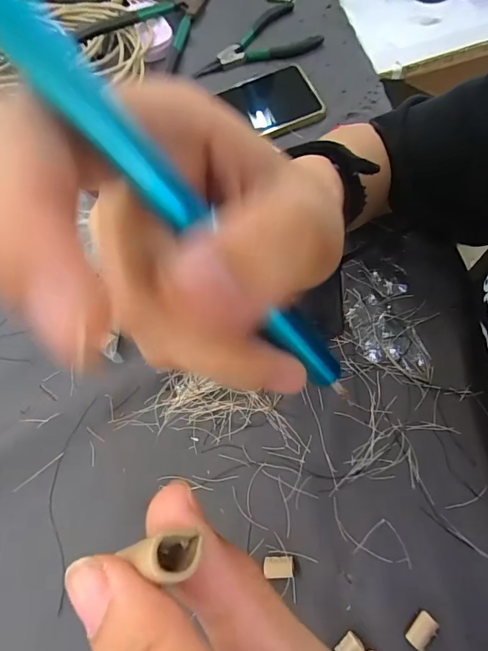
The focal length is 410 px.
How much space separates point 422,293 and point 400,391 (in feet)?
0.283

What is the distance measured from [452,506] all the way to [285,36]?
508 mm

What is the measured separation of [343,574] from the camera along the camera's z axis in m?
0.278

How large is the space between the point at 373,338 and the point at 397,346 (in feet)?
0.065

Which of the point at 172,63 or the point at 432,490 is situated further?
the point at 172,63

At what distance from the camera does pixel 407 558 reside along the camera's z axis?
0.899ft

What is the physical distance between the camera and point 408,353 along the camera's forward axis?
1.052ft

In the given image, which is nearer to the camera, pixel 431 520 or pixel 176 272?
pixel 176 272

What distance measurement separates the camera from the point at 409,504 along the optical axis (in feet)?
0.938

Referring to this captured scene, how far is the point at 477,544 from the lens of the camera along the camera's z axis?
267 mm

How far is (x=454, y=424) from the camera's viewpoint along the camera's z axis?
29.4 centimetres

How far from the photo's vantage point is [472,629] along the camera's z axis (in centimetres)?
25.0

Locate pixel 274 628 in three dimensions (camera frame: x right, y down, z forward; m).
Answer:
(0.007, 0.066, 0.089)

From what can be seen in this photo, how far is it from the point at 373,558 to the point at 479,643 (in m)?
0.076

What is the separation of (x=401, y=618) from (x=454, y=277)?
0.249 metres

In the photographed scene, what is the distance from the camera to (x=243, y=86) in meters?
0.447

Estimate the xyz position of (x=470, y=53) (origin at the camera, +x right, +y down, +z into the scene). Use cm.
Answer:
(26.7, -32.0, 46.6)

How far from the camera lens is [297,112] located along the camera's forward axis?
41.5 centimetres

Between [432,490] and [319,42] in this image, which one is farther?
[319,42]

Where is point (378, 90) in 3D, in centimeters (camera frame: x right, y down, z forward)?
(14.0, -24.4, 42.0)

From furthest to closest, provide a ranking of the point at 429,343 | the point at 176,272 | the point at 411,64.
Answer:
1. the point at 411,64
2. the point at 429,343
3. the point at 176,272

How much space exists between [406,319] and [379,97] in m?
0.246

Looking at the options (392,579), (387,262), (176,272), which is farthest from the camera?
(387,262)
